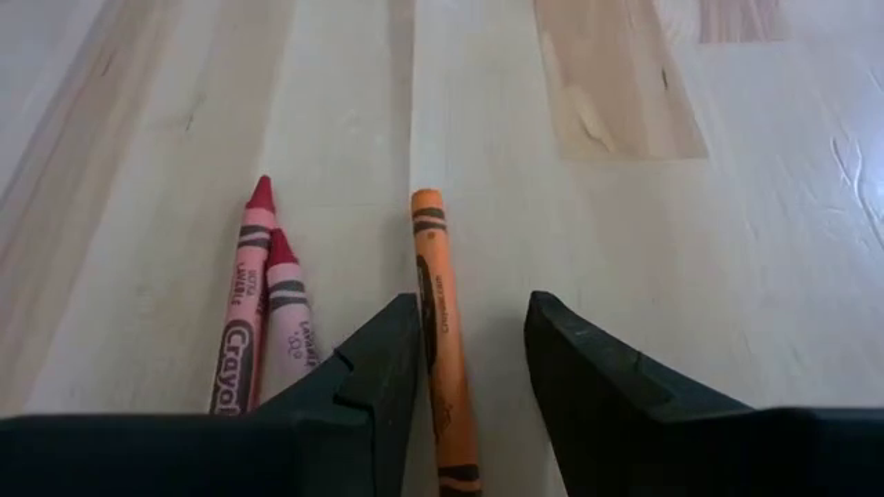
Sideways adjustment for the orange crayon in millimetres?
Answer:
10 to the left
